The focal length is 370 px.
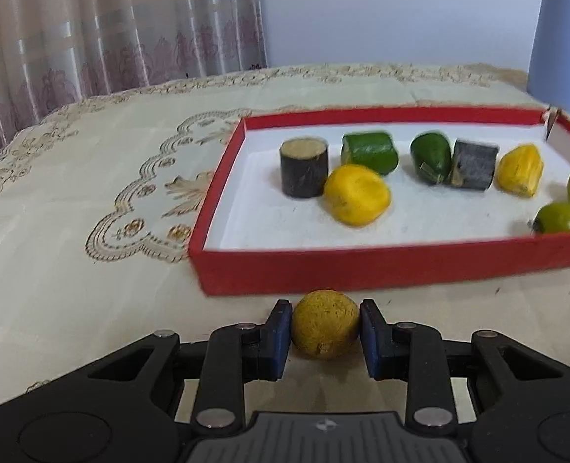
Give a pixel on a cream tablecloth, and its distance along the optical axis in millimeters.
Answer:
(56, 237), 270 millimeters

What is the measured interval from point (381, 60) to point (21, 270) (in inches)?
48.89

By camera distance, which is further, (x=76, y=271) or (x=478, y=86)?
(x=478, y=86)

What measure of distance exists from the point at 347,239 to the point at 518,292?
0.108 meters

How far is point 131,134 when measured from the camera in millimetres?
438

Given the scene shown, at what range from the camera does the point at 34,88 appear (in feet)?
2.375

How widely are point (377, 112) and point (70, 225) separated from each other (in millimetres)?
292

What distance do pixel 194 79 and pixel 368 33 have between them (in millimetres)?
783

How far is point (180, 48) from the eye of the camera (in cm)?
103.5

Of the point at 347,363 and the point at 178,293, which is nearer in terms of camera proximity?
the point at 347,363

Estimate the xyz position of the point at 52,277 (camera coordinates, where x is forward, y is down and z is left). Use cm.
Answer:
(23.0, 3.4, 17.0)

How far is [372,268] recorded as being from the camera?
0.178 meters

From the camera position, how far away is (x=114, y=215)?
28.8 cm

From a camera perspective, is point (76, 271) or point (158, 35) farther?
point (158, 35)

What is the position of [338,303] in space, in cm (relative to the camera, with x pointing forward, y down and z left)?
(13.8, 2.7, -2.0)

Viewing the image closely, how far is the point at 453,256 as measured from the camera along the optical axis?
0.170 metres

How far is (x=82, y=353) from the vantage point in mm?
175

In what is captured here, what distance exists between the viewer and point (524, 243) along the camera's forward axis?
6.38 inches
